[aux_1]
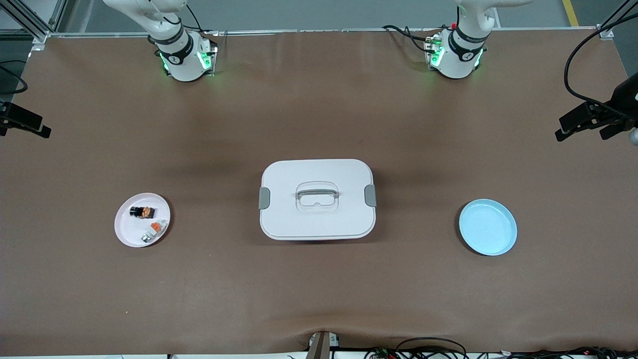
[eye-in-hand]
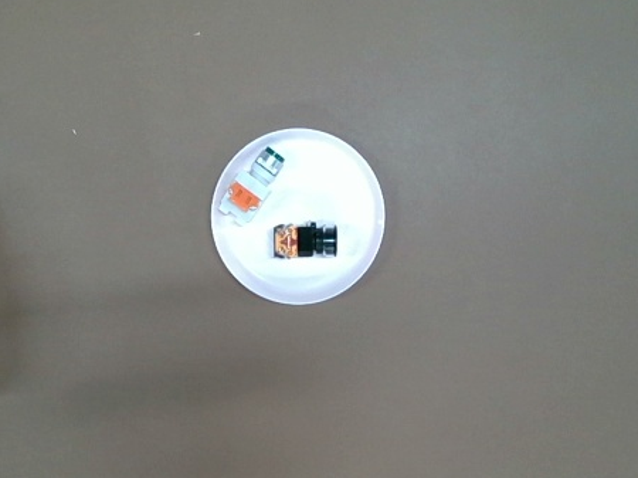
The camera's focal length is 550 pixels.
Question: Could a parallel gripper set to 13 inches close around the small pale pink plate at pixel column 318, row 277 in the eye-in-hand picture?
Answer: yes

